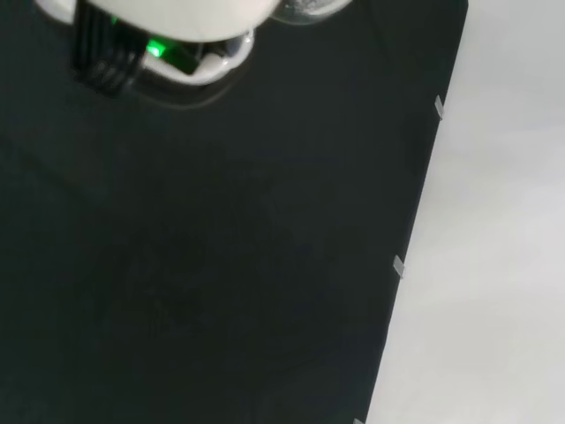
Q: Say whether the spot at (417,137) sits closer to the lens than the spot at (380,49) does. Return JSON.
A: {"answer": false}
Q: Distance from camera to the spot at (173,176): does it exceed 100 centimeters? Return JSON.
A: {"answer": false}
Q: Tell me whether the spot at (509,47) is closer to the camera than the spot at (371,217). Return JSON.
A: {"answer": false}
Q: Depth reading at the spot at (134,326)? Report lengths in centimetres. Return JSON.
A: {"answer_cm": 39.1}
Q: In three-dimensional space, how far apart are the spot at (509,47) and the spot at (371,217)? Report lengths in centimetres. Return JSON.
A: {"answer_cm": 43.9}
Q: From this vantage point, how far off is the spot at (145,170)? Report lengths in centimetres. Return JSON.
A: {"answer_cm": 39.1}
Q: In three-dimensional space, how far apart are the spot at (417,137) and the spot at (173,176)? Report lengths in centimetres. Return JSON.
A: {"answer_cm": 53.1}
